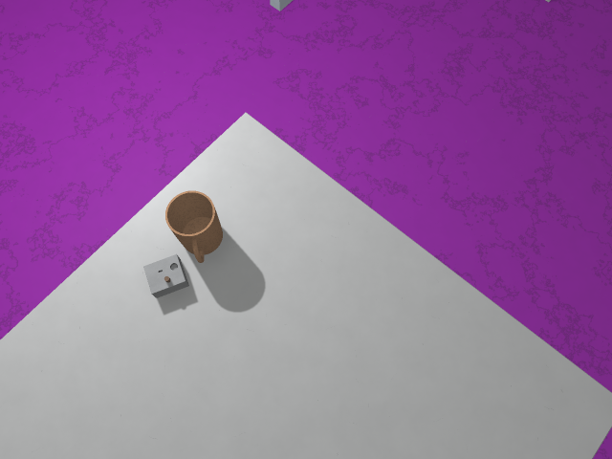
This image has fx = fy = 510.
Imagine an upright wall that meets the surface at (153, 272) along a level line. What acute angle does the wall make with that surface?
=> about 89 degrees
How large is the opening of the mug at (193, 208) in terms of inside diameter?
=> about 9.1 cm
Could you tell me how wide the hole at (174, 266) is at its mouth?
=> about 1.6 cm
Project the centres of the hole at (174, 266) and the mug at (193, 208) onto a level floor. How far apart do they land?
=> about 9.5 cm
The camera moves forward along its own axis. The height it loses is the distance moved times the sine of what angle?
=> about 69 degrees
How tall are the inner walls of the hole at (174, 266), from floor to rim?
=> about 0.8 cm
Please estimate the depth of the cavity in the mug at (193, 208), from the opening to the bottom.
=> about 12.0 cm
